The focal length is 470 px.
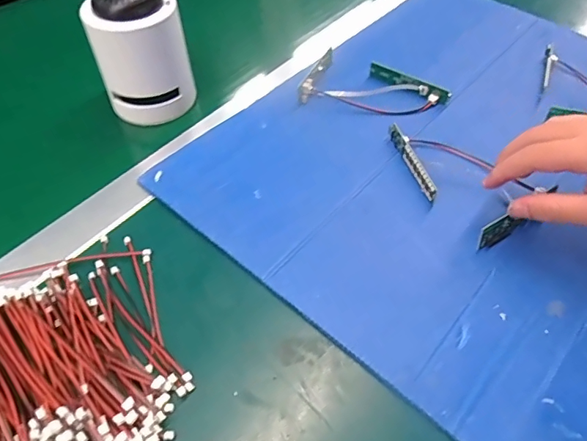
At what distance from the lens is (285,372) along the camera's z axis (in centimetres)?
29.3

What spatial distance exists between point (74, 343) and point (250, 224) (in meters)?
0.143

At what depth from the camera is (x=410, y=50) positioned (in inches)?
18.86

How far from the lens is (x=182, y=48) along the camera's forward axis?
423 mm

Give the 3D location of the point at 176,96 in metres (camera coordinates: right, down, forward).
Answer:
(-0.107, -0.114, 0.434)

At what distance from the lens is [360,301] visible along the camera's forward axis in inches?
12.45

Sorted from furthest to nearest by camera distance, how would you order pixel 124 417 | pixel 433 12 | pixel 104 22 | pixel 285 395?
pixel 433 12 → pixel 104 22 → pixel 285 395 → pixel 124 417

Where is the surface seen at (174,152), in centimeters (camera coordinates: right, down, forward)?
(-10.3, -5.9, 41.1)

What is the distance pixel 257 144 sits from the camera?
1.335ft

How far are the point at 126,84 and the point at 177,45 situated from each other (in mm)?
58

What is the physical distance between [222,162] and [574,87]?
1.158ft

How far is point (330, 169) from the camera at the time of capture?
0.390 m

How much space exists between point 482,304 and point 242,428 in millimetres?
176

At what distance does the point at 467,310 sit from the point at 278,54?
1097 millimetres

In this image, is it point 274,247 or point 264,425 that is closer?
point 264,425

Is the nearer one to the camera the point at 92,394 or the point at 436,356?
the point at 92,394

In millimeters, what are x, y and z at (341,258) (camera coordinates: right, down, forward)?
(35, 28, 339)

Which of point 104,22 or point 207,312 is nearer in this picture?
point 207,312

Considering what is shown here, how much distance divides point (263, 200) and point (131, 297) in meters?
0.122

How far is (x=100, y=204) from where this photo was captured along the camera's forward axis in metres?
0.378

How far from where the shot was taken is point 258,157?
39.8 cm

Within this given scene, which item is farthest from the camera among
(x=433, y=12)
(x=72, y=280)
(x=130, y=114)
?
(x=433, y=12)

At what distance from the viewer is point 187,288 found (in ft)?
1.083
